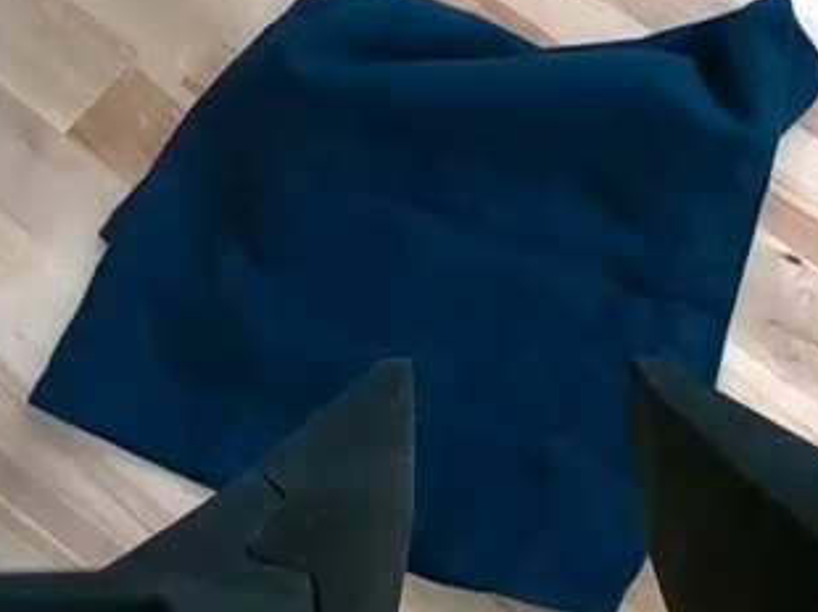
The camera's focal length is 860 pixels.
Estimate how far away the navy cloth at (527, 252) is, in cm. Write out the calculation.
Actual span ~ 21.9 cm
Opposite edges: (185, 116), (726, 332)
Span in pixels = sqrt((726 - 185)**2 + (332 - 116)**2) = 583 px
Depth = focal length * actual span / span in pixels = 860 * 21.9 / 583 = 32.3 cm
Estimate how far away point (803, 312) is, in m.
0.32
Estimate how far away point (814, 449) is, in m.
0.08
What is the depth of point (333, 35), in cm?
31.5
